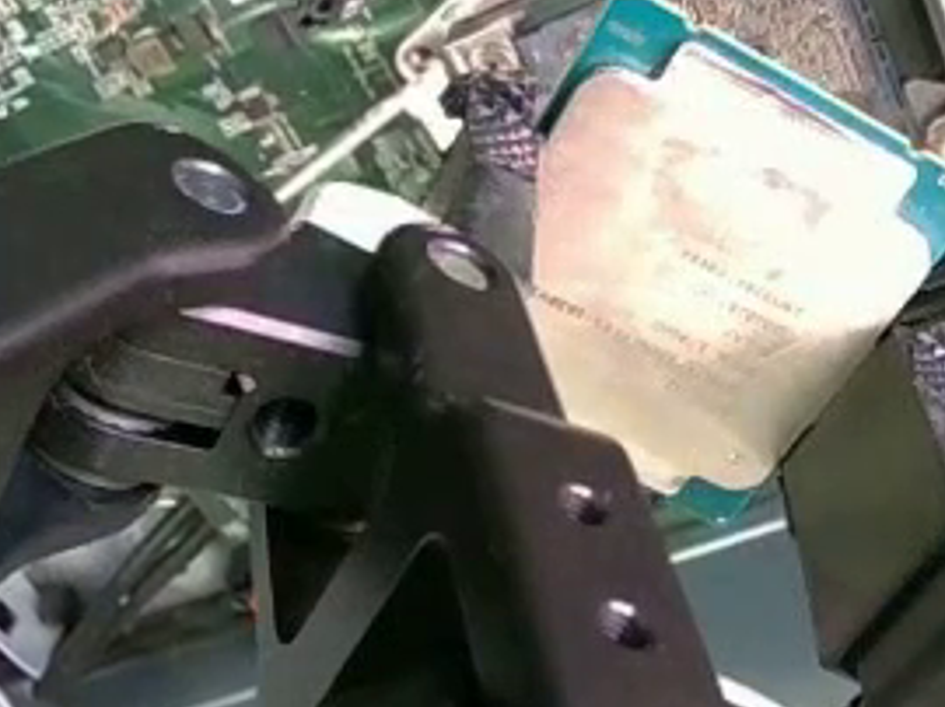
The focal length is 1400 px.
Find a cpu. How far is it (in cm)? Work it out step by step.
Position in the image: (736, 271)
Edges: (535, 166), (859, 360)
Span in the image = sqrt((859 - 535)^2 + (360 - 166)^2) = 378 px
Real span: about 3.9 cm
Distance from the camera = focal length * real span / span in the image = 1400 * 3.9 / 378 = 14.4 cm
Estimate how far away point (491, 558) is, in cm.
8.2
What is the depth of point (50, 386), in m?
0.09
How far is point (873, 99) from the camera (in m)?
0.25
